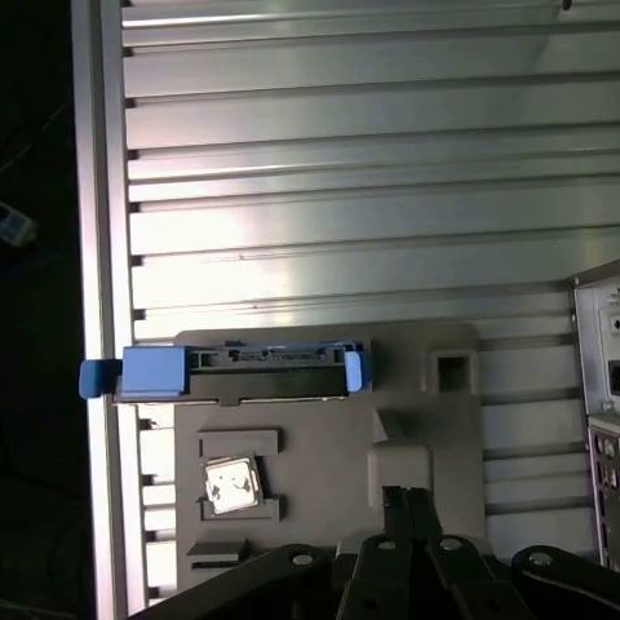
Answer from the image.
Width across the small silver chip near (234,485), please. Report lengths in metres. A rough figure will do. Close to 0.04 metres.
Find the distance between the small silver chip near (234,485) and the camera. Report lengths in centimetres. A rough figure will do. Maybe 34 centimetres.
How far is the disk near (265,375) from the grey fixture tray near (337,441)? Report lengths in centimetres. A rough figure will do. Roughly 16 centimetres in a straight line.
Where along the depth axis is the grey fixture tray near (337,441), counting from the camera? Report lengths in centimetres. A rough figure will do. About 36 centimetres from the camera.
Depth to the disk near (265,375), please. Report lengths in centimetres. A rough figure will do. Depth: 22 centimetres.
